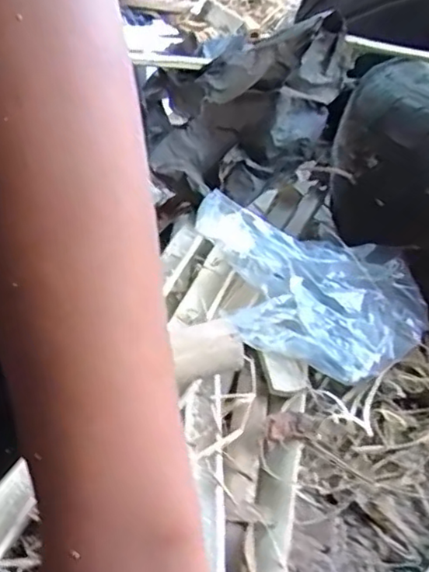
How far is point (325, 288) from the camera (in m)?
0.464
